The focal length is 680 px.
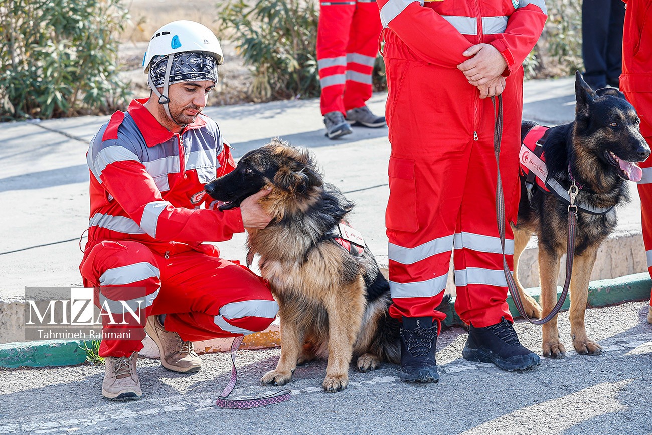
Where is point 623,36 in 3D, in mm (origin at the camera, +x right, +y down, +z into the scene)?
(1748, -1063, 3998)

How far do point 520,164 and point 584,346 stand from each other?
1080 mm

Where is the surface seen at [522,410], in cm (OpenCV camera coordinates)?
(89, 88, 309)

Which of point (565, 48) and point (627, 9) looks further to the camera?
point (565, 48)

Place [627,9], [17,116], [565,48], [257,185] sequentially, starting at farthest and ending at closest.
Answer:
[565,48] → [17,116] → [627,9] → [257,185]

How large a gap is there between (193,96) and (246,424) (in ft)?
5.29

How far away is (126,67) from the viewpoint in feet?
34.1

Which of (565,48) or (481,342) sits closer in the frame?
(481,342)

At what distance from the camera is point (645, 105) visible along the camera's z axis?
3.93m

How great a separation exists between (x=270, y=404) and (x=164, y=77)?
1693 millimetres

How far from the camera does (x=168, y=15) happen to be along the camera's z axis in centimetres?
1823

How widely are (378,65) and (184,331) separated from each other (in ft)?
21.4

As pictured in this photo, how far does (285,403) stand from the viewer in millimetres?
3232

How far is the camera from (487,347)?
3646mm

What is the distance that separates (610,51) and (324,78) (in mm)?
3184

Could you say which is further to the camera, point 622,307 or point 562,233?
point 622,307

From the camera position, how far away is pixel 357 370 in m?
3.65

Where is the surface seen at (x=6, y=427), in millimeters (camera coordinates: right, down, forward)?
(-1383, 908, 2949)

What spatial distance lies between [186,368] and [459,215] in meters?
1.66

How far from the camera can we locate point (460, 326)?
4.30m

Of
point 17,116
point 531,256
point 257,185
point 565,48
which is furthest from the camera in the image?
point 565,48

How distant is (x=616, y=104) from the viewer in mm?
3561

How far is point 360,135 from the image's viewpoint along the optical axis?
7535mm
